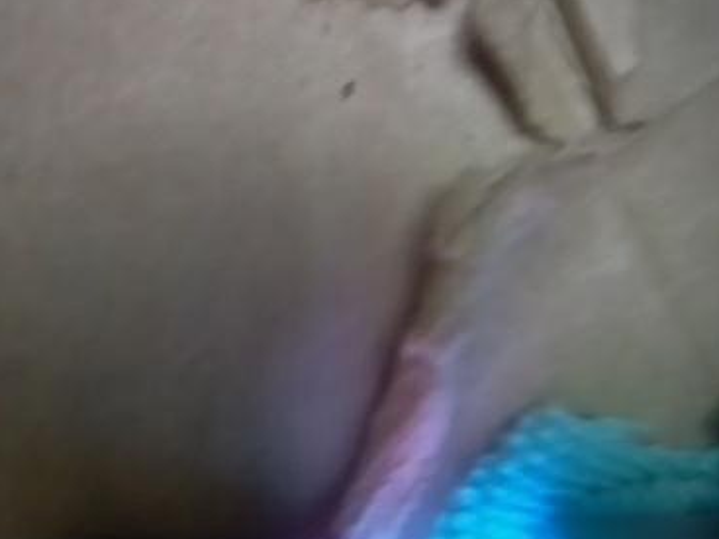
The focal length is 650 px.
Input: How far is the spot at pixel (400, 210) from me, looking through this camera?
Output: About 6.3 cm.
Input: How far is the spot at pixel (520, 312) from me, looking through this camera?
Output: About 6.5 cm.
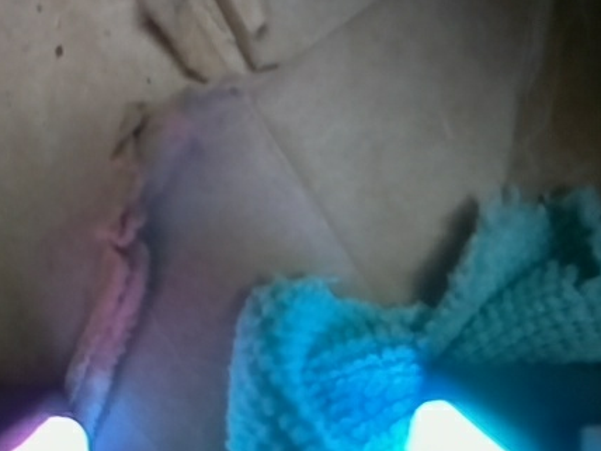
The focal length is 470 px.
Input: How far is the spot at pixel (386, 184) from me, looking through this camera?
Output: About 7.2 cm.
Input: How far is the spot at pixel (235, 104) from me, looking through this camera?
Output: About 6.4 cm.
